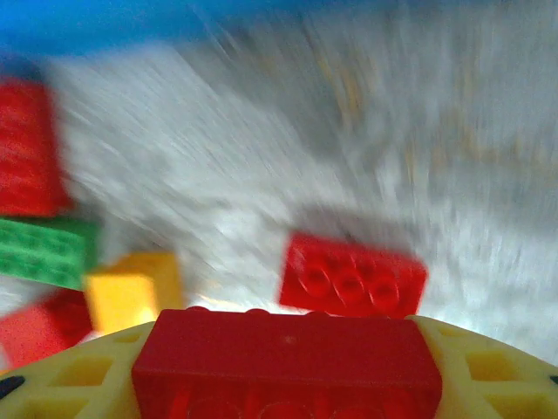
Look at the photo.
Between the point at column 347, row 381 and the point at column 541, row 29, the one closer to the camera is the point at column 347, row 381.
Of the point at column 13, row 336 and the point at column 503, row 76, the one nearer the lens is the point at column 503, row 76.
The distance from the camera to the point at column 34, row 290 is 20.3 cm.
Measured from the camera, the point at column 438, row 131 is 15.5 cm away.
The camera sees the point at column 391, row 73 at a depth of 15.2 cm.
